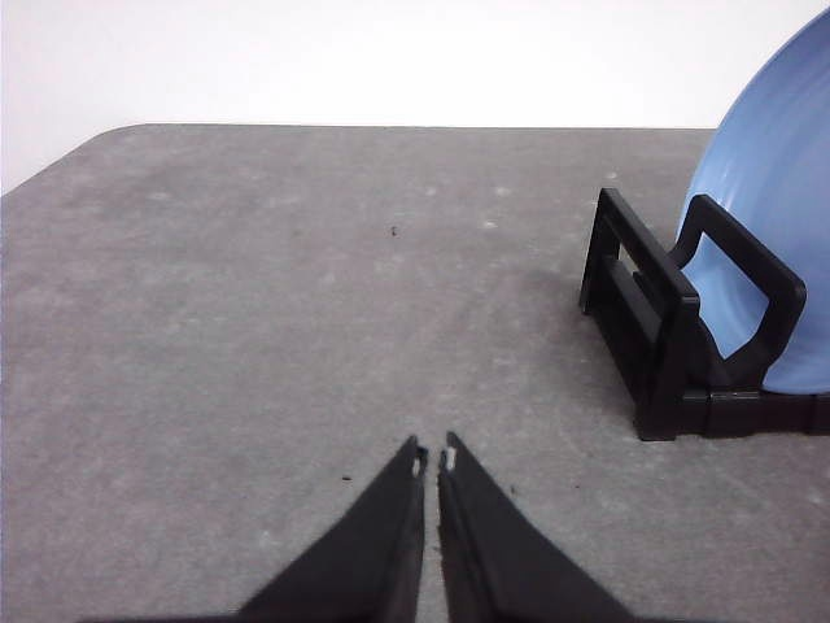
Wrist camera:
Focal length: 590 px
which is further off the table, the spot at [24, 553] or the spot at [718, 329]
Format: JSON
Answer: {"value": "spot at [718, 329]"}
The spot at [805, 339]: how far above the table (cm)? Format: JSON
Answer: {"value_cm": 3.6}
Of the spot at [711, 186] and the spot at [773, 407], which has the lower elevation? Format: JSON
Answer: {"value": "spot at [773, 407]"}
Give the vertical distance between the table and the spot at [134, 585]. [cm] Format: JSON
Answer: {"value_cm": 0.0}
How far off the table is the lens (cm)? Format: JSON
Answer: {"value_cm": 20.6}
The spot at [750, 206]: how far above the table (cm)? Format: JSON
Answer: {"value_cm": 6.5}
